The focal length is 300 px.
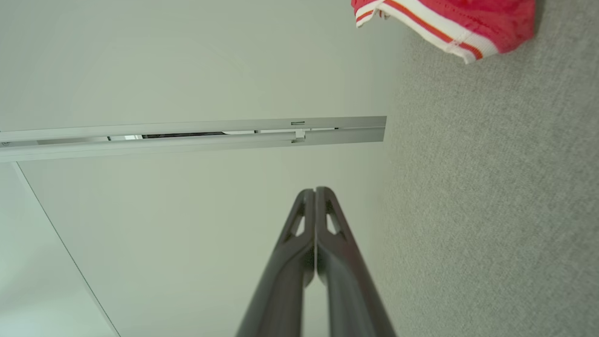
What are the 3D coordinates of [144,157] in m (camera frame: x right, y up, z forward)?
(-0.422, 0.028, 0.820)

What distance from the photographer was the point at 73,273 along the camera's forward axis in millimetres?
1042

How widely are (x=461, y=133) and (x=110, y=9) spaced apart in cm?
74.0

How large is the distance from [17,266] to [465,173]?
4.622ft

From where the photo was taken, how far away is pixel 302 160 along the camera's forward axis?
0.84 meters

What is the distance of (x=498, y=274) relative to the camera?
18.2cm

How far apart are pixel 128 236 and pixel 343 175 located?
715 millimetres

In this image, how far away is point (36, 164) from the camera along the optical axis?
0.82 meters

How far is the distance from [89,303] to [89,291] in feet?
0.26

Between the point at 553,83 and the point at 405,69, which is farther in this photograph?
the point at 405,69

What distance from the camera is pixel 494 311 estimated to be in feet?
0.61

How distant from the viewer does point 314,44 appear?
680 mm

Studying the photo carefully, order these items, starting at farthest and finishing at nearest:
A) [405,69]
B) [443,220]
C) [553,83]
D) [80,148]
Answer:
[80,148] > [405,69] > [443,220] > [553,83]

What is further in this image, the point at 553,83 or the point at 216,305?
the point at 216,305

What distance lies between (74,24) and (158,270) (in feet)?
2.57

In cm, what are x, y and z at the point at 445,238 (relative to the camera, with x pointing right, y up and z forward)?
(12.2, -5.9, 24.5)

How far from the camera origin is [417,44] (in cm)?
28.6

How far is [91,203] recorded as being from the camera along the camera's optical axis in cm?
89.1

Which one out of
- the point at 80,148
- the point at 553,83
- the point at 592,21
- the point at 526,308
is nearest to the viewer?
the point at 592,21

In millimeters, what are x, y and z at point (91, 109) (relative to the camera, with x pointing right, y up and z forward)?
(-518, 148, 746)

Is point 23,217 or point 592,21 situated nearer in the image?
point 592,21

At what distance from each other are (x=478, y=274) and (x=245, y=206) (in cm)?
76.7

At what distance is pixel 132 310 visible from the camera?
1166mm
